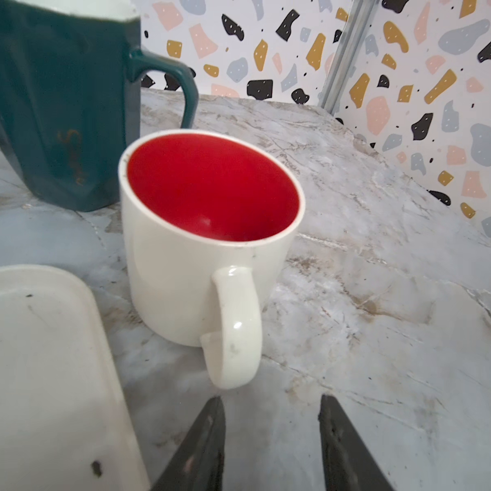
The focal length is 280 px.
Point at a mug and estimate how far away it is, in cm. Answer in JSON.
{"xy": [212, 201], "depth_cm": 17.3}
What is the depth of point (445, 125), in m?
0.449
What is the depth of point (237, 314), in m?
0.101
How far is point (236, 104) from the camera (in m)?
0.423
